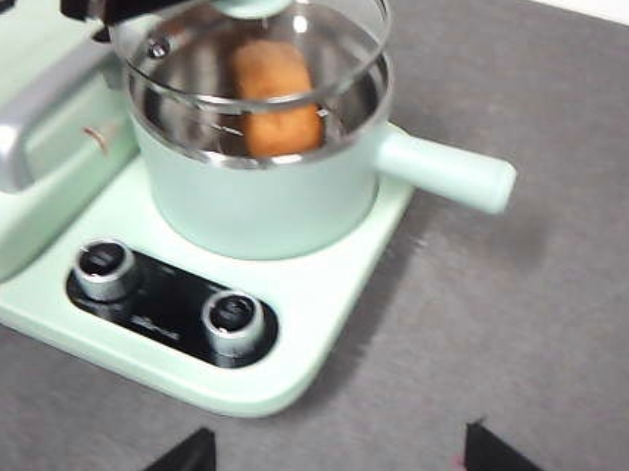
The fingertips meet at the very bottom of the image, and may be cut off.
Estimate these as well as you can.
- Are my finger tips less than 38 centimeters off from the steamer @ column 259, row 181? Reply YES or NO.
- YES
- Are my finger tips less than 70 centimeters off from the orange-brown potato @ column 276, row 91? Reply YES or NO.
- YES
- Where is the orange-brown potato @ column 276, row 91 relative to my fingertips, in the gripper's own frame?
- left by 3.6 centimeters, up by 4.0 centimeters, forward by 29.5 centimeters
